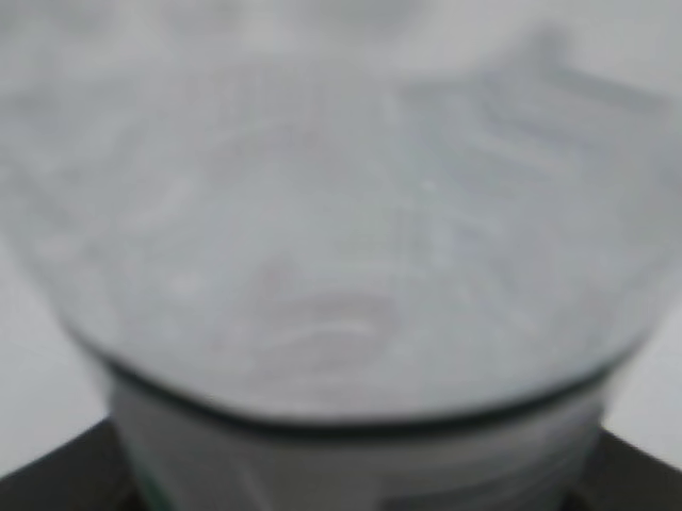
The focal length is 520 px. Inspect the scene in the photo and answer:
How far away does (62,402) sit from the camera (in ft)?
0.902

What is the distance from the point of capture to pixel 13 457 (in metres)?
0.249

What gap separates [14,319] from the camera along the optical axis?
322mm

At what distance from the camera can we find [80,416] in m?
0.268

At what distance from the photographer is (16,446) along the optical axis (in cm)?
25.3

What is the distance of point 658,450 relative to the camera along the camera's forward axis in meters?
0.255

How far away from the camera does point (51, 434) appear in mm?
259

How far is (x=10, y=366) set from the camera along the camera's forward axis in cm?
29.4
